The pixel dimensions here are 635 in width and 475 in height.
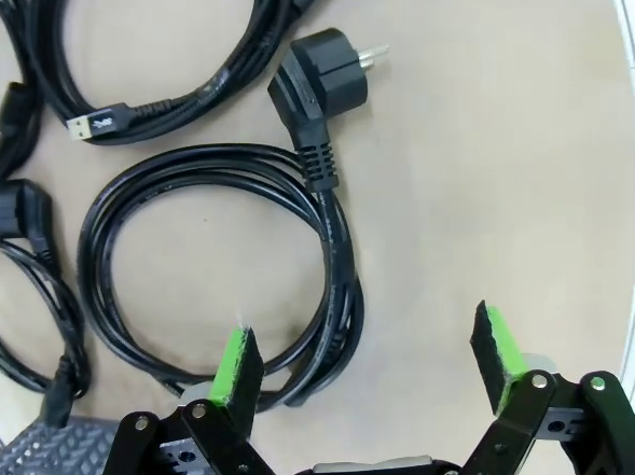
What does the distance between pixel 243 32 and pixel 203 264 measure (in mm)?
124

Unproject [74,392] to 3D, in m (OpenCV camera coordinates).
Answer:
(-0.172, 0.110, 0.225)

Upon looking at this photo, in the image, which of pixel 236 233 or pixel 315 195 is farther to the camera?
pixel 236 233

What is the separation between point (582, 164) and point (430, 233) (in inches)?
3.80

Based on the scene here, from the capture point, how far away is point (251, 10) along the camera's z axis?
170 mm

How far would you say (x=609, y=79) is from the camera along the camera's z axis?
0.162 metres

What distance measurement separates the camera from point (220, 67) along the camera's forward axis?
0.179 metres

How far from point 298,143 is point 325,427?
6.93 inches

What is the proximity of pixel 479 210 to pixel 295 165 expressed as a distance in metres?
0.095

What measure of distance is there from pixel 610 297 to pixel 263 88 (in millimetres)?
238

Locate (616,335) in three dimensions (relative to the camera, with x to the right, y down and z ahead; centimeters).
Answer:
(20.0, 6.5, 20.1)

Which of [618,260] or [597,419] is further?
[618,260]

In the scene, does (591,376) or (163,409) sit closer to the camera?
(591,376)

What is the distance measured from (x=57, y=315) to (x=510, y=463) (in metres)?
0.249

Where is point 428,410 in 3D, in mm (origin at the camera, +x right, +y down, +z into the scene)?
(70, 108, 222)

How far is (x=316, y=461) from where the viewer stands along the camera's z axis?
0.240 m

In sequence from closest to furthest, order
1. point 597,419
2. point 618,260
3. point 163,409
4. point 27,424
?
point 597,419 → point 618,260 → point 163,409 → point 27,424

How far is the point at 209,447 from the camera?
0.263ft

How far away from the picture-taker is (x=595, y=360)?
0.679 ft

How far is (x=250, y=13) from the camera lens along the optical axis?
17.1 cm

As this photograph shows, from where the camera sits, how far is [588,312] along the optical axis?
0.199m

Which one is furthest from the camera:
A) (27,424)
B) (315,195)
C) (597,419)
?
(27,424)

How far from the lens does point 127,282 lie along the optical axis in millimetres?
214
